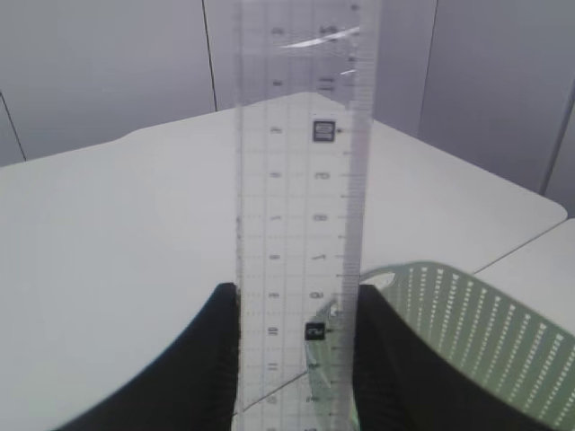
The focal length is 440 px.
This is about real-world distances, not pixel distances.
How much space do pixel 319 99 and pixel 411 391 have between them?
5.9 cm

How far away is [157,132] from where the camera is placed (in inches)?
31.45

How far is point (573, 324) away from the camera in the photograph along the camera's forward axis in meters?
0.415

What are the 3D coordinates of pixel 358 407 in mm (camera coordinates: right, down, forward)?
(16, 48, 103)

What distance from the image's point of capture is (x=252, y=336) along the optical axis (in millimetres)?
110

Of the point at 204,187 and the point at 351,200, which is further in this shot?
the point at 204,187

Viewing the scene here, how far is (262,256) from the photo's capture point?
0.104 m

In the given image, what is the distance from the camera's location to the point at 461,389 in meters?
0.072

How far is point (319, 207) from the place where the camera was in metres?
0.101

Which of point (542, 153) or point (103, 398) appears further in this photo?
point (542, 153)

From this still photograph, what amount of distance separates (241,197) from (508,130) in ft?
2.899

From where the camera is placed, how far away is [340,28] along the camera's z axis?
0.297ft

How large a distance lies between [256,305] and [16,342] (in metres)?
0.396

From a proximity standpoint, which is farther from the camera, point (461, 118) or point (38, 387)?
point (461, 118)

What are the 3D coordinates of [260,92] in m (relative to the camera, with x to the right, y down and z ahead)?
(-0.006, -0.024, 0.096)

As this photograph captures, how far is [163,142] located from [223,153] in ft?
0.377

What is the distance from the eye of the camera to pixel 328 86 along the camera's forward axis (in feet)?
0.310

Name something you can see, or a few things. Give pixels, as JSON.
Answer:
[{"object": "clear plastic ruler", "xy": [301, 180]}]
